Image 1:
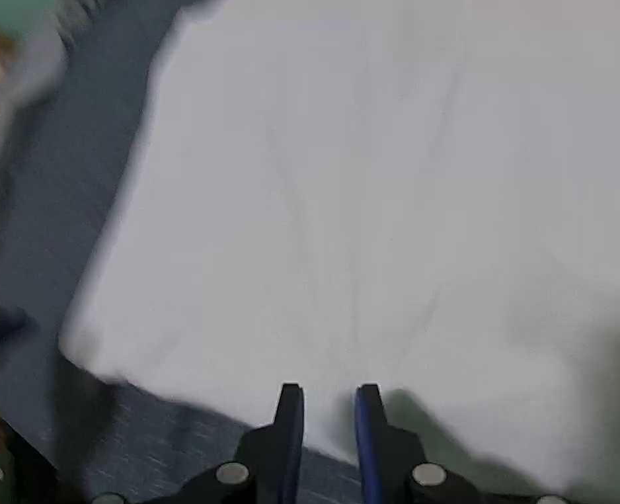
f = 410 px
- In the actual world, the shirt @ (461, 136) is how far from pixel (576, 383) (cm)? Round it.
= 11
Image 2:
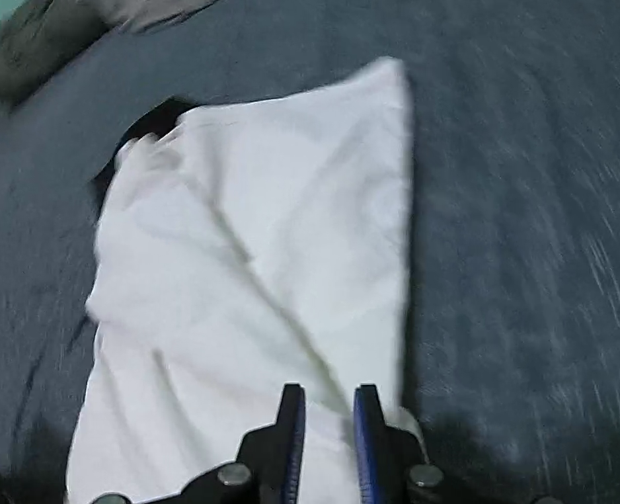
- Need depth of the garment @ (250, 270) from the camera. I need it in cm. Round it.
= 25
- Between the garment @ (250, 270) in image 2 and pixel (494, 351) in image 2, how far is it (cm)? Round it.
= 15
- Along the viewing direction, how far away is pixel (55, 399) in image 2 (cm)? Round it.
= 31
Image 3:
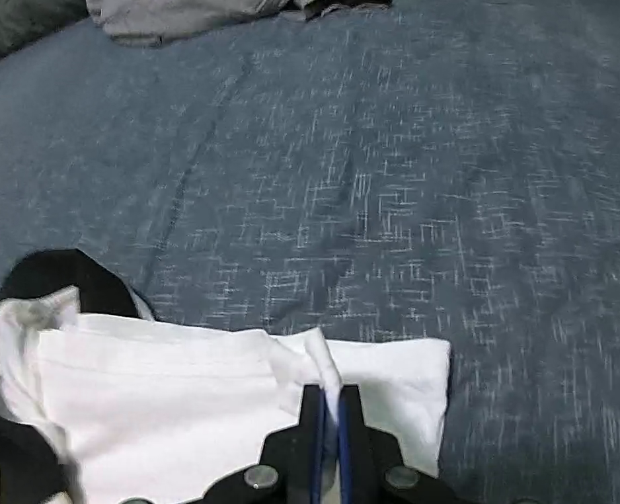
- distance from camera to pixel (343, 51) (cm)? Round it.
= 35
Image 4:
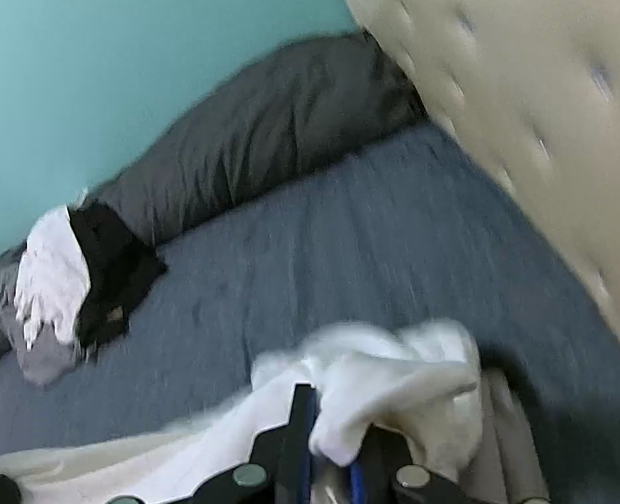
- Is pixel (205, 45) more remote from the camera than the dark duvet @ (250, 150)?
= yes
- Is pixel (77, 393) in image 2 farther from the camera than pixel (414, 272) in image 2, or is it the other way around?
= pixel (77, 393) in image 2
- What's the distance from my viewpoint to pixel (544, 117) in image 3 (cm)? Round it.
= 26
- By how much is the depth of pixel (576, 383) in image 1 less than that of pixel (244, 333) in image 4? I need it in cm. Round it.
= 46
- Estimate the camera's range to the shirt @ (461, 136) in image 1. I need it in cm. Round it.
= 16
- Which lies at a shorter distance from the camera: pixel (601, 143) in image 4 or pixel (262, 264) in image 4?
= pixel (601, 143) in image 4
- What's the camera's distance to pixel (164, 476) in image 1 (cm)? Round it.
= 24
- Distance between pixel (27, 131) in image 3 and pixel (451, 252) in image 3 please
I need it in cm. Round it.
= 47
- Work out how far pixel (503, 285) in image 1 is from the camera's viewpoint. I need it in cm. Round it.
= 14
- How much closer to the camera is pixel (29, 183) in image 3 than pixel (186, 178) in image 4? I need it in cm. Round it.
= 44
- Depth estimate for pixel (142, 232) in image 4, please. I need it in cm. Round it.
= 81
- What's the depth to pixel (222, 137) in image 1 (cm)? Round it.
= 27
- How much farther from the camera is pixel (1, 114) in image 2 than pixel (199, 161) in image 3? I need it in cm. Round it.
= 75
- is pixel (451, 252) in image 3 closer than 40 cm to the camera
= yes
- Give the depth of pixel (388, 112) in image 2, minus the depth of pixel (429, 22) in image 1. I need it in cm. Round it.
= 9
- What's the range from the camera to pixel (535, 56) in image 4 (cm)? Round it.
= 26
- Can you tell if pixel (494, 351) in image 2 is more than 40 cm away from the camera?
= no
